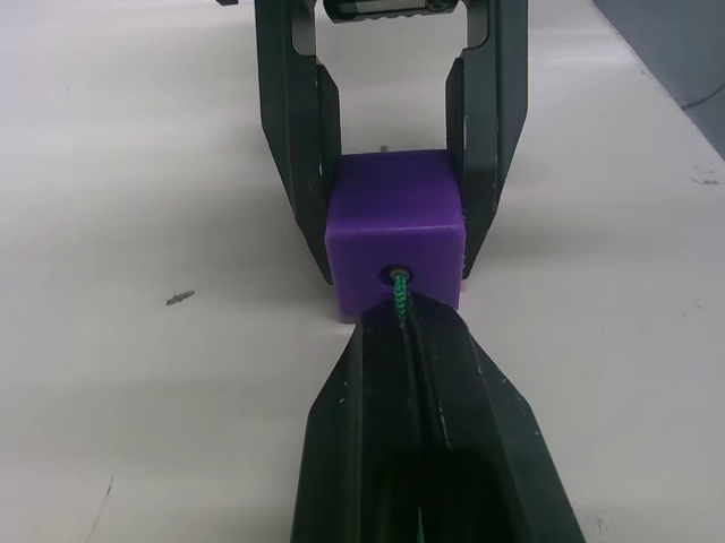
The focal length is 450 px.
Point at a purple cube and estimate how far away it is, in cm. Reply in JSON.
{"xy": [398, 233], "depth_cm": 9.1}
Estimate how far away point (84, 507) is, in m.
0.088
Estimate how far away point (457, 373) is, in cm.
6.7
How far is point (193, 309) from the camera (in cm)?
11.7
